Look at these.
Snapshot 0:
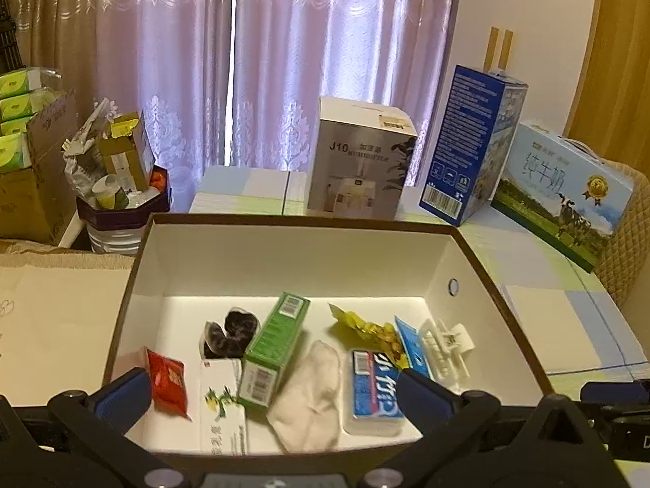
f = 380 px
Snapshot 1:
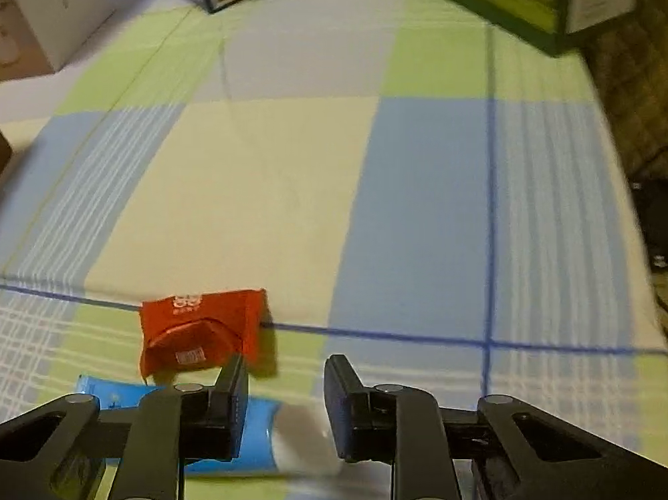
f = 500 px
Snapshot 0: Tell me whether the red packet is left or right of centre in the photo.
left

